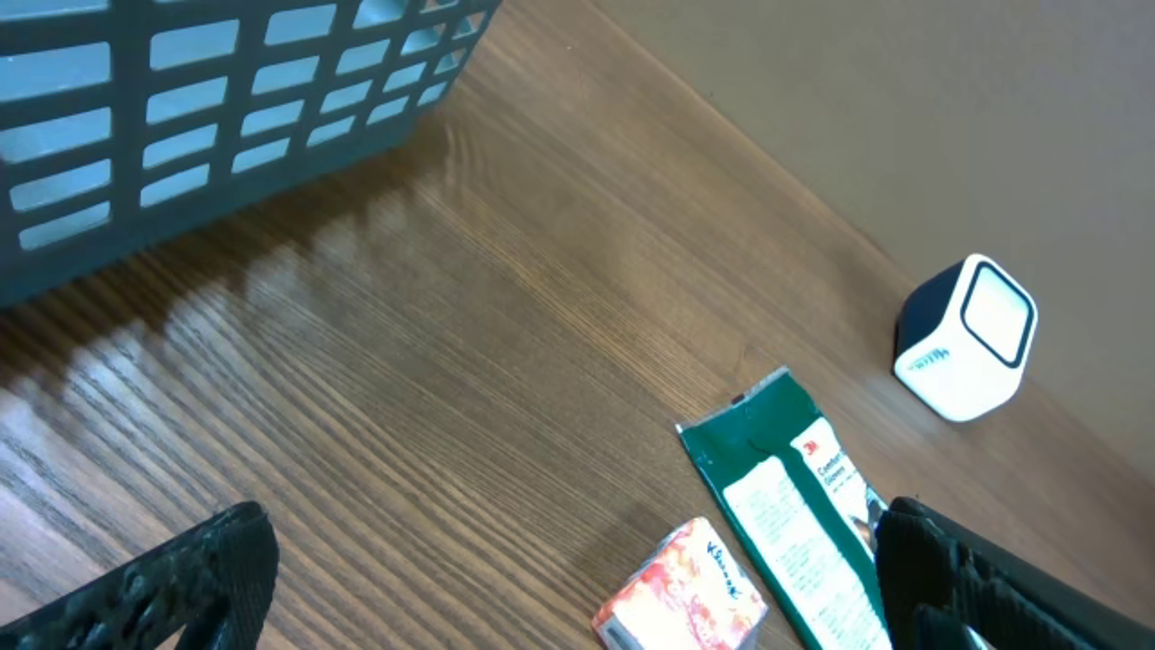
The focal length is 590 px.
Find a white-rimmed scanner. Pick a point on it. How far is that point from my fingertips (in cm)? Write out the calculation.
Where the fingertips would meet: at (573, 534), depth: about 9.5 cm
White-rimmed scanner: at (968, 318), depth: about 48.6 cm
Ahead = object depth - fingertip depth = 48.6 - 9.5 = 39.1 cm
Right of the fingertips: about 32.6 cm
Down from the fingertips: about -4.0 cm
Straight-line distance = sqrt(ahead^2 + right^2 + down^2) = sqrt(39.1^2 + 32.6^2 + (-4.0)^2) = 51.1 cm
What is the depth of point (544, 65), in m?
0.49
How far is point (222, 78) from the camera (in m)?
0.21
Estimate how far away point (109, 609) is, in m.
0.06
